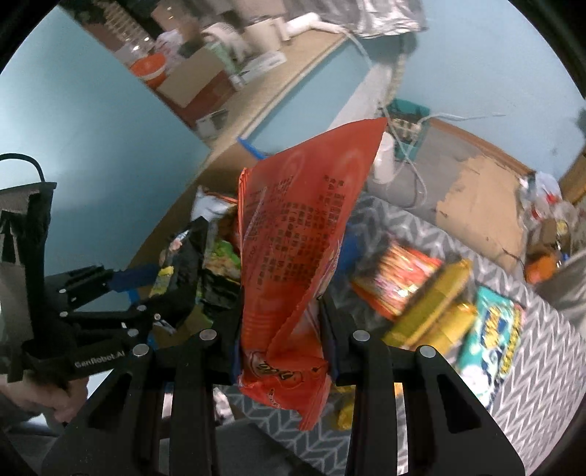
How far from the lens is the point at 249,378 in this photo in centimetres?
8.1

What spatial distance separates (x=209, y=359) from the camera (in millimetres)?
67

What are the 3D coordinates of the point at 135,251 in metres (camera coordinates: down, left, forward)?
(0.030, 0.308, 0.396)

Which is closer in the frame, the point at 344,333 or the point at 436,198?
the point at 344,333

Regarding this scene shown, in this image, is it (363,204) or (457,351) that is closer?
(457,351)

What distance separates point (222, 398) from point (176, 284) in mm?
900

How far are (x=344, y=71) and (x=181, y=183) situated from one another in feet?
2.194

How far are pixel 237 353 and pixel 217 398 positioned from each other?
39.17 inches

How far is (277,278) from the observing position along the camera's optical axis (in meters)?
0.082

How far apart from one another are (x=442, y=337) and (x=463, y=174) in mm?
1095

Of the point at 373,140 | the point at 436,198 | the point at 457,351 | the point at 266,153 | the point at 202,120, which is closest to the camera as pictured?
the point at 373,140

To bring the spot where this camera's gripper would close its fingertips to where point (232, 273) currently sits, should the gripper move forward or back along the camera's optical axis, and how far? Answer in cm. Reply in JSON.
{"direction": "forward", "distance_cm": 15.4}

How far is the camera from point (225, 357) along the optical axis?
0.068 meters

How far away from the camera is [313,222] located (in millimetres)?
81

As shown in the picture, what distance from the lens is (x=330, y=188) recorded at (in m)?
0.081

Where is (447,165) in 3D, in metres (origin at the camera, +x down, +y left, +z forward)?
(-0.372, -0.845, 0.901)

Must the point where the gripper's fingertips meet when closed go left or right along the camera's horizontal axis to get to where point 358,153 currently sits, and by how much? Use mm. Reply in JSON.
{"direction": "right", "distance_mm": 27}

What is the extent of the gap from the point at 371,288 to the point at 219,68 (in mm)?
544

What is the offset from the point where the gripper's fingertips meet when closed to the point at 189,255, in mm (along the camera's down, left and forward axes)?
(-21, 80, 48)

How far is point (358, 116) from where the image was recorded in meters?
0.846

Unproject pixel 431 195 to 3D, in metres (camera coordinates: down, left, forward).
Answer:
(-0.198, -0.706, 0.899)

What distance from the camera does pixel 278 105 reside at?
48.8cm

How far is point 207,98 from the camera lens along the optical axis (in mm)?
452

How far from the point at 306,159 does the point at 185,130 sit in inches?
14.81

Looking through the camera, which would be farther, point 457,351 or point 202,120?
point 202,120

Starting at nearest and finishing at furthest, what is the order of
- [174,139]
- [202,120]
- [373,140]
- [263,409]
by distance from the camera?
1. [373,140]
2. [263,409]
3. [174,139]
4. [202,120]

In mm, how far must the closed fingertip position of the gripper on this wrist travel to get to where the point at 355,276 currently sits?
178
